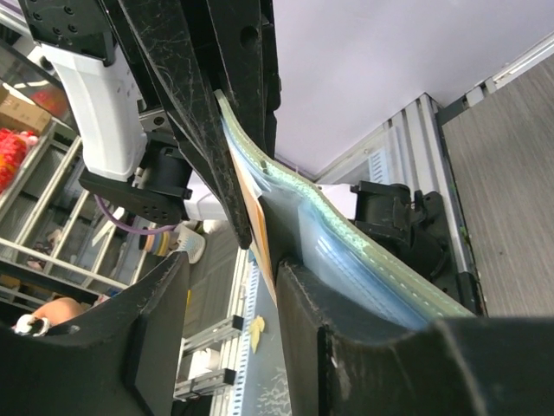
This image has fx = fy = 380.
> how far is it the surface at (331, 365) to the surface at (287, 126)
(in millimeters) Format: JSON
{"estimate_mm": 714}
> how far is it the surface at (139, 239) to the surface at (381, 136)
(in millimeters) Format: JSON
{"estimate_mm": 3388}
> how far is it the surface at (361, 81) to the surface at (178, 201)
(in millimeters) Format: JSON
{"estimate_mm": 407}
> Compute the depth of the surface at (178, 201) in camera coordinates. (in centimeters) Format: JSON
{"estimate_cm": 42.4}
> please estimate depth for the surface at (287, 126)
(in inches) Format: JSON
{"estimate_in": 29.7}
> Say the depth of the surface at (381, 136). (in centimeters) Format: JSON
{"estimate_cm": 71.9}
